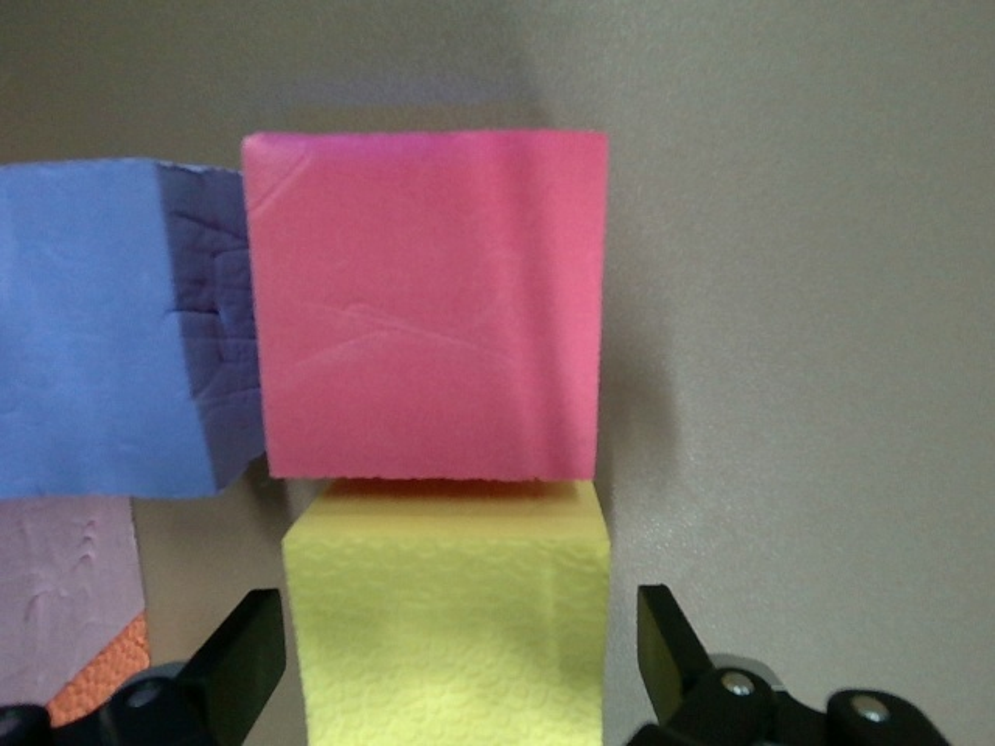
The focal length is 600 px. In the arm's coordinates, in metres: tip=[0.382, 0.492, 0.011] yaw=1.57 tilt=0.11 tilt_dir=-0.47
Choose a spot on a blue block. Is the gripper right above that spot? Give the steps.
Blue block: pixel (100, 325)
Going straight down, the gripper lands at: (461, 594)
Offset right in the image ≈ -0.055 m
Offset up in the image ≈ 0.080 m
Image right, in the arm's axes = (cos(yaw), sin(yaw)) = (cos(1.57), sin(1.57)) = (0.001, 1.000)
Image up, in the arm's axes = (-sin(yaw), cos(yaw)) = (-1.000, 0.001)
Move = offset right * image right + offset up * image up = -0.055 * (0.001, 1.000) + 0.080 * (-1.000, 0.001) = (-0.080, -0.055) m
New position = tip + move = (0.382, 0.492) + (-0.080, -0.055) = (0.302, 0.437) m
Distance to move = sqrt((-0.080)^2 + (-0.055)^2) = 0.097 m
Lined up (within 0.02 m)? 0.097 >= 0.02, so no
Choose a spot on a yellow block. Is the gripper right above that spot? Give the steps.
Yellow block: pixel (443, 620)
Going straight down, the gripper lands at: (461, 594)
Offset right in the image ≈ 0.003 m
Offset up in the image ≈ 0.026 m, after correcting for the viewing angle (in raw pixels, the point is below the landing spot)
Image right, in the arm's axes = (cos(yaw), sin(yaw)) = (cos(1.57), sin(1.57)) = (0.001, 1.000)
Image up, in the arm's axes = (-sin(yaw), cos(yaw)) = (-1.000, 0.001)
Move = offset right * image right + offset up * image up = 0.003 * (0.001, 1.000) + 0.026 * (-1.000, 0.001) = (-0.026, 0.003) m
New position = tip + move = (0.382, 0.492) + (-0.026, 0.003) = (0.356, 0.495) m
Distance to move = sqrt((-0.026)^2 + 0.003^2) = 0.026 m
Lined up (within 0.02 m)? 0.026 >= 0.02, so no
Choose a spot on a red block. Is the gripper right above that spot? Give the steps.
Red block: pixel (428, 303)
Going straight down, the gripper lands at: (461, 594)
Offset right in the image ≈ 0.002 m
Offset up in the image ≈ 0.083 m
Image right, in the arm's axes = (cos(yaw), sin(yaw)) = (cos(1.57), sin(1.57)) = (0.001, 1.000)
Image up, in the arm's axes = (-sin(yaw), cos(yaw)) = (-1.000, 0.001)
Move = offset right * image right + offset up * image up = 0.002 * (0.001, 1.000) + 0.083 * (-1.000, 0.001) = (-0.083, 0.002) m
New position = tip + move = (0.382, 0.492) + (-0.083, 0.002) = (0.299, 0.494) m
Distance to move = sqrt((-0.083)^2 + 0.002^2) = 0.083 m
Lined up (within 0.02 m)? 0.083 >= 0.02, so no
